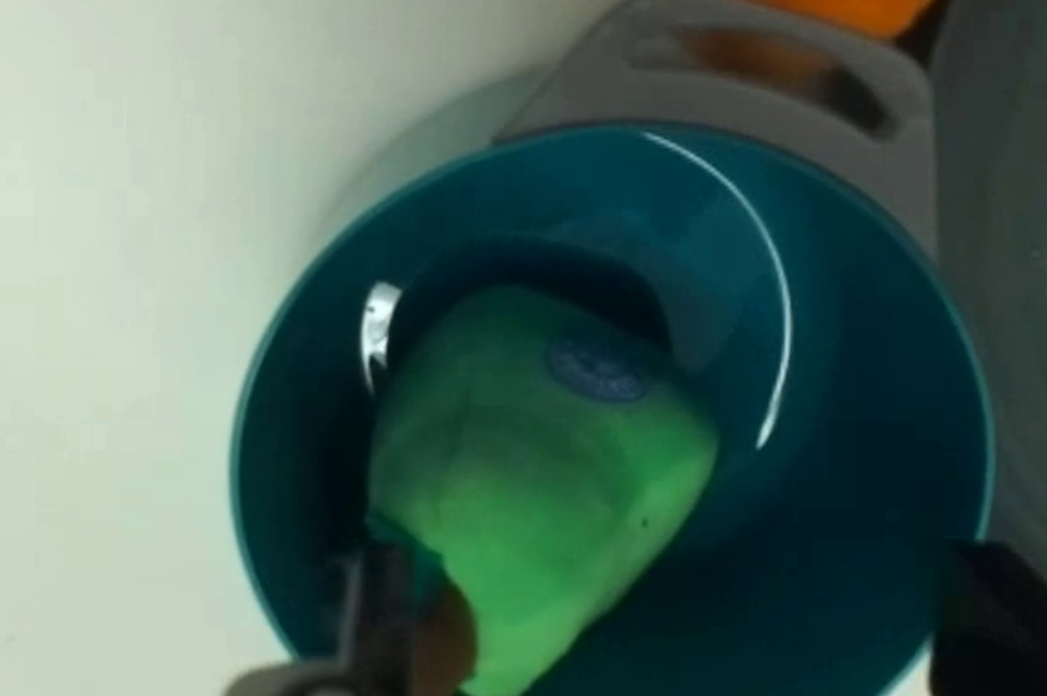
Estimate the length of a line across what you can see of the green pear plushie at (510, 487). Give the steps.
Real size ~ 5.6 cm
Opposite edges: (391, 383), (628, 591)
Size in the image = sqrt((628 - 391)**2 + (591 - 383)**2) = 315 px
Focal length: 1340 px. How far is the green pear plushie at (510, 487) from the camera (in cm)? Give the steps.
Depth = focal length * real size / size in the image = 1340 * 5.6 / 315 = 23.8 cm
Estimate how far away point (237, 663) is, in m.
0.320
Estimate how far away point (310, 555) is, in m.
0.232
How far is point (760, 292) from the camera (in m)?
0.267
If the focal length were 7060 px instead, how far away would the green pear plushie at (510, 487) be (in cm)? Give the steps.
Depth = focal length * real size / size in the image = 7060 * 5.6 / 315 = 125.5 cm
